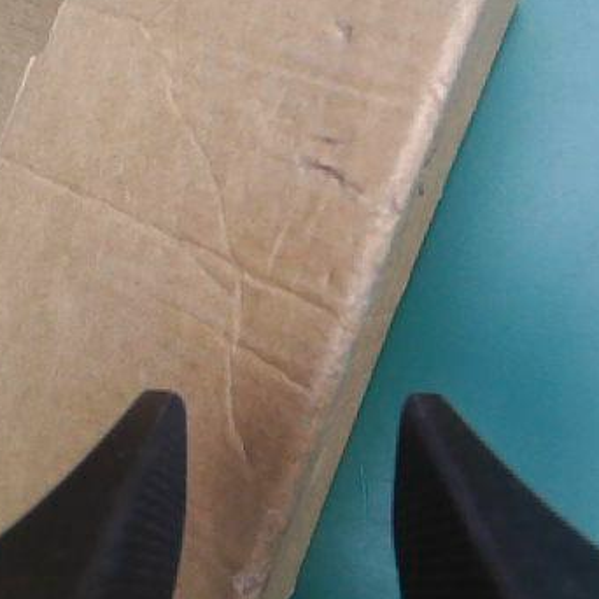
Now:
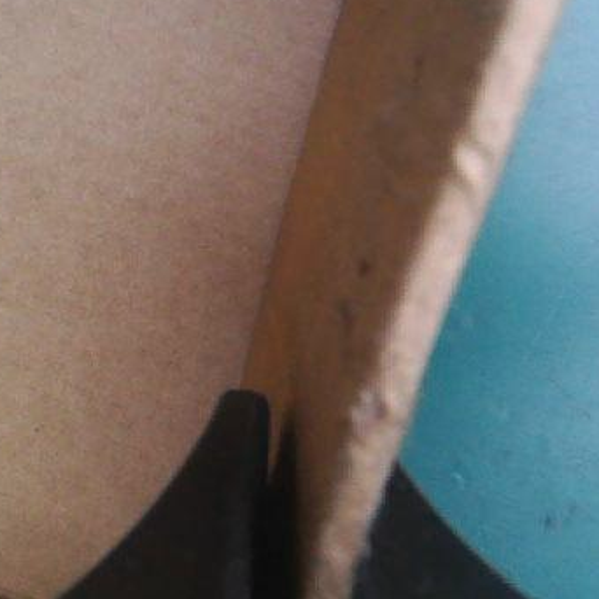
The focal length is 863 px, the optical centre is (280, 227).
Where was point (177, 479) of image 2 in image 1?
on the gripper
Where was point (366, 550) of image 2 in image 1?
on the gripper
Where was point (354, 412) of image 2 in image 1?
moved
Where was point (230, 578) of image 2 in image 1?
on the gripper
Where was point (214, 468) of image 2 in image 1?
on the gripper
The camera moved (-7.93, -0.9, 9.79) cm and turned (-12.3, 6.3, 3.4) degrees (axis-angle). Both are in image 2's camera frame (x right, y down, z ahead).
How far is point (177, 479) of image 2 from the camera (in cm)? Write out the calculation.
Match in image 1: it moves with the camera, so can't triangulate
Depth ≈ 9.3 cm
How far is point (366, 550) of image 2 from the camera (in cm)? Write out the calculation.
Match in image 1: it moves with the camera, so can't triangulate
Depth ≈ 8.0 cm
